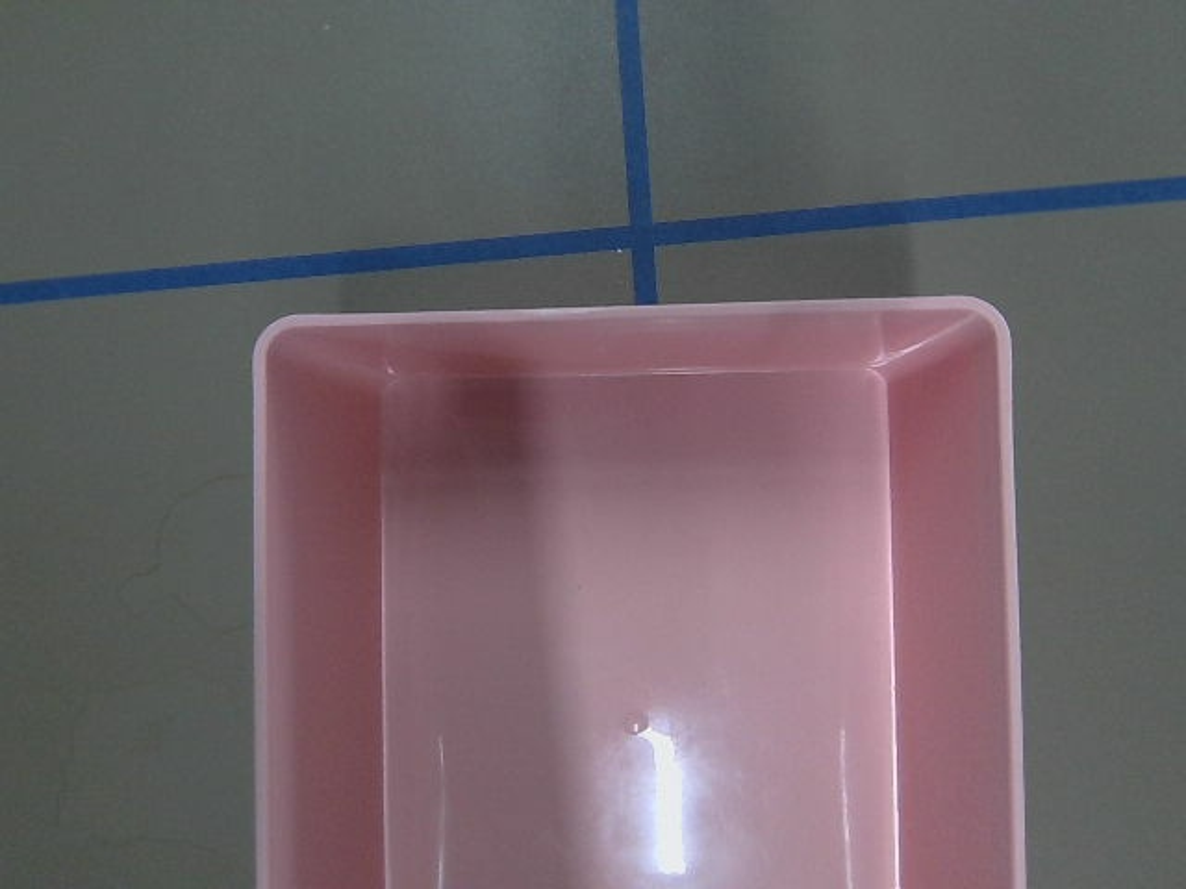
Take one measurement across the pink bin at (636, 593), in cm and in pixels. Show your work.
Actual size ≈ 24.5 cm
Edges: (257, 600), (1015, 593)
Apparent size = √((1015 − 257)² + (600 − 593)²) = 758 px
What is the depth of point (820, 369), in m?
0.370
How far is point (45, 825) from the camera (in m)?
0.395
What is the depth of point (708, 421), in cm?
37.5
